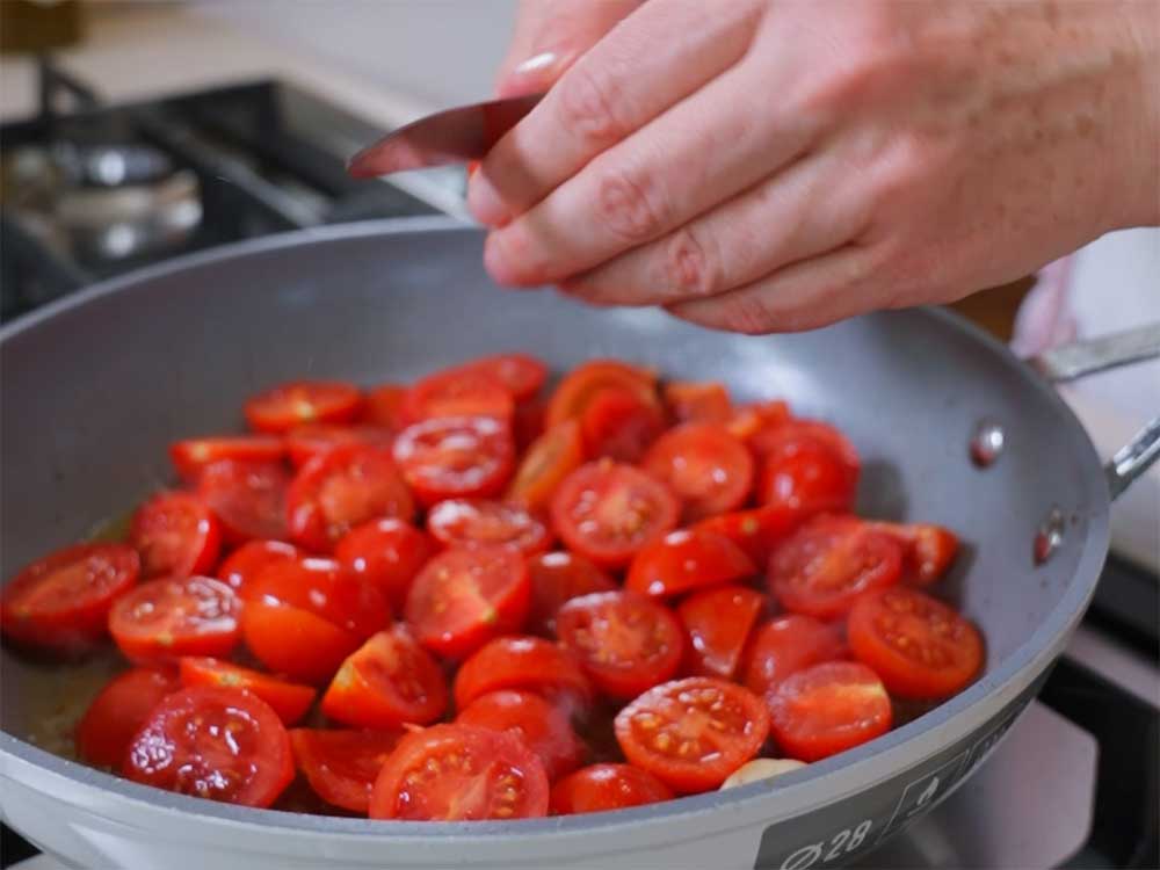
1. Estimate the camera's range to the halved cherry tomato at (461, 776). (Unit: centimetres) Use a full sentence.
From where the picture was taken, the halved cherry tomato at (461, 776) is about 41.6 centimetres away.
